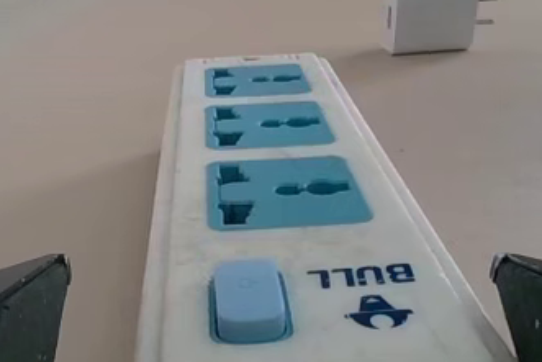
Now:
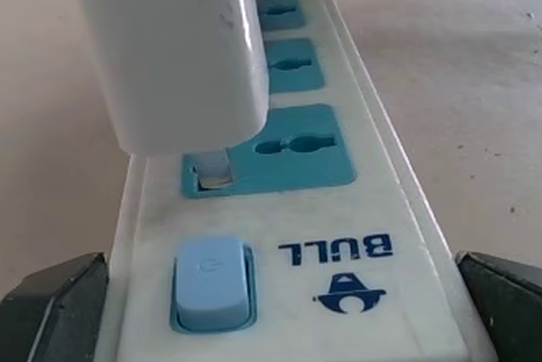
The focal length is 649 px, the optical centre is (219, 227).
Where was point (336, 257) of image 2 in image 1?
moved
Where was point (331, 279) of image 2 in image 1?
moved
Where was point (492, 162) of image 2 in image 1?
out of view
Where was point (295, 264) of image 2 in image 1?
moved
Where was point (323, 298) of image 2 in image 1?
moved
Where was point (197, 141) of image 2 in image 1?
moved
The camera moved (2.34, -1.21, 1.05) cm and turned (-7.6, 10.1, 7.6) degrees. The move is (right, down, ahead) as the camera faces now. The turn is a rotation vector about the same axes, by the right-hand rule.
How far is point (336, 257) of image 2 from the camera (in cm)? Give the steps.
In image 1: it moved, so can't triangulate
Depth ≈ 10.3 cm
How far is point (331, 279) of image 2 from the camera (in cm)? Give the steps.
In image 1: it moved, so can't triangulate
Depth ≈ 9.9 cm
